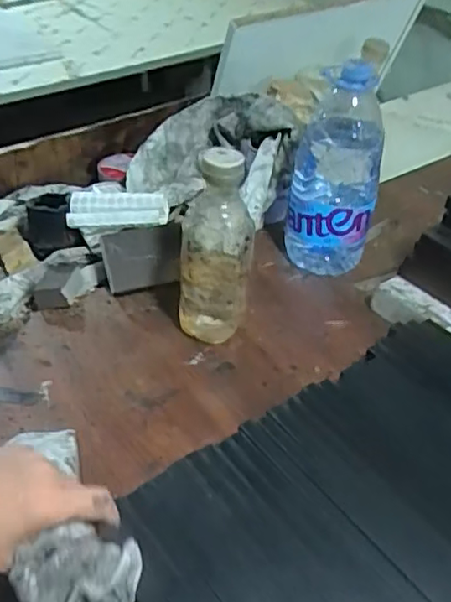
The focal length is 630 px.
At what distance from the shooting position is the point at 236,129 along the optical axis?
80.7 cm

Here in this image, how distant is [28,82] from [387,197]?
0.706 metres

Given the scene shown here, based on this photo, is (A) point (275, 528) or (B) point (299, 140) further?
(B) point (299, 140)

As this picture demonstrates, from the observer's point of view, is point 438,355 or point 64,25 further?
point 64,25

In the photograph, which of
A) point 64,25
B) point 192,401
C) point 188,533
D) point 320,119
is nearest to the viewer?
point 188,533

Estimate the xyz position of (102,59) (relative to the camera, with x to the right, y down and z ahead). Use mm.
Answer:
(-223, -438, 1155)

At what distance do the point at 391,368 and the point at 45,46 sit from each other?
1009 millimetres

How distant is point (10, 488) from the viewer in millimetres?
402

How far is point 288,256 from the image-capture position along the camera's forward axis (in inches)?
31.87

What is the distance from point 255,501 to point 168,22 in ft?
3.541

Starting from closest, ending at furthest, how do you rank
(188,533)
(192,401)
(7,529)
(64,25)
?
(7,529)
(188,533)
(192,401)
(64,25)

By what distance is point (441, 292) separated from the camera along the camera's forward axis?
690 millimetres

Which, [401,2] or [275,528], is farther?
[401,2]

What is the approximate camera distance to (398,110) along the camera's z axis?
1126 millimetres

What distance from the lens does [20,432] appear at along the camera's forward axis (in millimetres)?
570

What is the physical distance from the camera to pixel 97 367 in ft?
2.136

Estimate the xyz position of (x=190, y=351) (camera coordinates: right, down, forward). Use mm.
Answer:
(-38, 55, 679)

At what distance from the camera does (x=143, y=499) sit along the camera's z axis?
1.606 ft

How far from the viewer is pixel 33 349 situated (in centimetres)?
66.9

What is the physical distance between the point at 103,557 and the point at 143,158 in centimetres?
55.5

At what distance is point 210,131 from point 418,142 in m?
0.390

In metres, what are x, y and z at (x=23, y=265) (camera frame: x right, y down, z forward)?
(-0.247, -0.043, 0.765)

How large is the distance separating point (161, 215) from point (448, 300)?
34.8cm
